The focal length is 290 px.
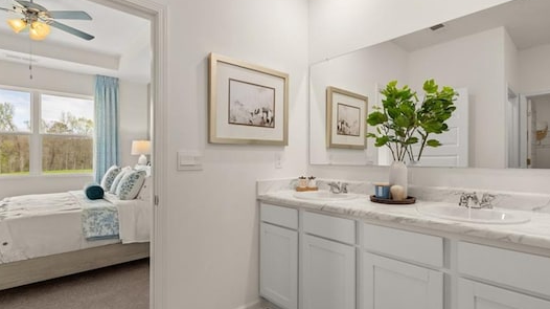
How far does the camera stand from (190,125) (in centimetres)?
188

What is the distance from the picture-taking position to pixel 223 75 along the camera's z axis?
2.00 m

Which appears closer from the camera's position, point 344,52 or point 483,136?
point 483,136

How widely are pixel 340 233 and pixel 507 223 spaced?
0.78 metres

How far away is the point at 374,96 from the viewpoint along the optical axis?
204cm

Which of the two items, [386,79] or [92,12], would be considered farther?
[92,12]

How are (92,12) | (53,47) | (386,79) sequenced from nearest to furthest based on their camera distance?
(386,79), (92,12), (53,47)

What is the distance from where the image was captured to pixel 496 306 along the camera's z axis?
3.35 feet

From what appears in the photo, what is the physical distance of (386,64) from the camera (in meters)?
1.96

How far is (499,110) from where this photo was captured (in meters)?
1.49

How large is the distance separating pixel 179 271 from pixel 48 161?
4.57 metres

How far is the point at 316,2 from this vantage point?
2489 mm

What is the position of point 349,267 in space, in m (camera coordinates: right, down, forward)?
(0.41, 0.62, 1.55)

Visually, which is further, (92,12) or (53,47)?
(53,47)

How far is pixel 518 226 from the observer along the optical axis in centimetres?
105

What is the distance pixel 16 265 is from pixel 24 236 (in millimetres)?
236

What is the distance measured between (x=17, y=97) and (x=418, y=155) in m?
5.89

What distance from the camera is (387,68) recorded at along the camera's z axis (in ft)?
6.40

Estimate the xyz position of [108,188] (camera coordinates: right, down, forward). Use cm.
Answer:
(-229, 46, 418)

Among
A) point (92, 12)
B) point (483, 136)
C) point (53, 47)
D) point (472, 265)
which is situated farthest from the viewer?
point (53, 47)

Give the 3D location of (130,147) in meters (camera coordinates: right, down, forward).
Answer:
(-2.73, -0.14, 5.72)

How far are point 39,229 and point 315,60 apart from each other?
2844 mm

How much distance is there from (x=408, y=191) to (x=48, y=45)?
17.1 feet
